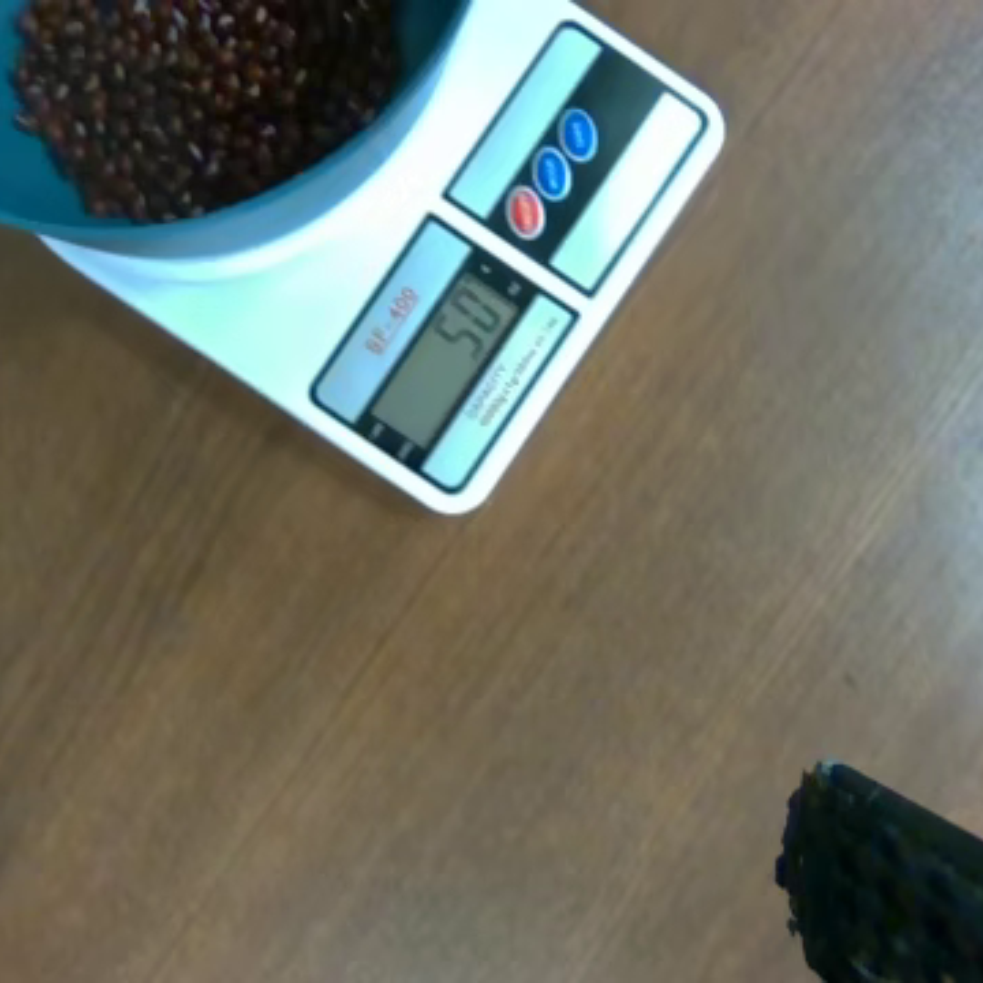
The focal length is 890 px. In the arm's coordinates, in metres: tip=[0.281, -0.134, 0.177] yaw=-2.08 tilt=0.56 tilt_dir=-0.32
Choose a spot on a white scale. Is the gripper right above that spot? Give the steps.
White scale: at (405, 323)
Where the gripper would land: (457, 654)
Gap right in the picture: about -0.016 m
Gap up in the picture: about 0.101 m
Picture right, in the arm's axes = (cos(yaw), sin(yaw)) = (cos(-2.08), sin(-2.08)) = (-0.487, -0.873)
Picture up, in the arm's axes = (-sin(yaw), cos(yaw)) = (0.873, -0.487)
Move = gap right * picture right + gap up * picture up = -0.016 * (-0.487, -0.873) + 0.101 * (0.873, -0.487) = (0.096, -0.035) m
New position = tip + move = (0.281, -0.134) + (0.096, -0.035) = (0.377, -0.169) m
Distance to move = sqrt(0.096^2 + (-0.035)^2) = 0.102 m
Lined up (within 0.02 m)? 0.102 >= 0.02, so no
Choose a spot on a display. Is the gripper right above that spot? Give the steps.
Display: at (473, 318)
Where the gripper would land: (457, 654)
Gap right in the picture: about 0.004 m
Gap up in the picture: about 0.103 m
Picture right, in the arm's axes = (cos(yaw), sin(yaw)) = (cos(-2.08), sin(-2.08)) = (-0.487, -0.873)
Picture up, in the arm's axes = (-sin(yaw), cos(yaw)) = (0.873, -0.487)
Move = gap right * picture right + gap up * picture up = 0.004 * (-0.487, -0.873) + 0.103 * (0.873, -0.487) = (0.088, -0.054) m
New position = tip + move = (0.281, -0.134) + (0.088, -0.054) = (0.369, -0.188) m
Distance to move = sqrt(0.088^2 + (-0.054)^2) = 0.103 m
Lined up (within 0.02 m)? 0.103 >= 0.02, so no
